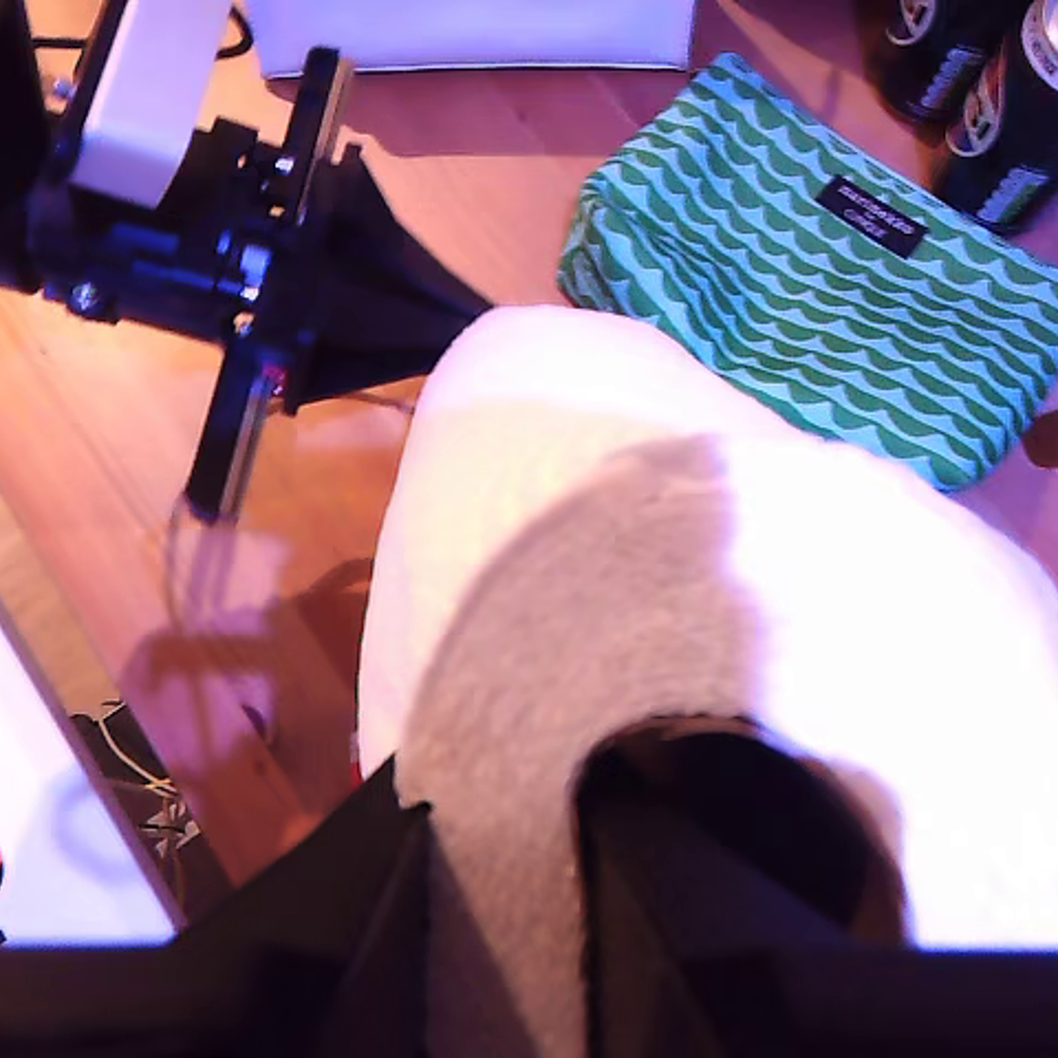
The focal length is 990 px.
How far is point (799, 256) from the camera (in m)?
0.481
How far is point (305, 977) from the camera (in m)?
0.065
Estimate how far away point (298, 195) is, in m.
0.300
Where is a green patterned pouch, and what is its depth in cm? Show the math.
Position in the image: (887, 325)
Edge pixels: (618, 154), (1028, 425)
Size in the image = sqrt((1028 - 618)**2 + (425 - 154)**2) = 491 px
Actual size ~ 22.1 cm
Distance = focal length * actual size / size in the image = 990 * 22.1 / 491 = 44.6 cm
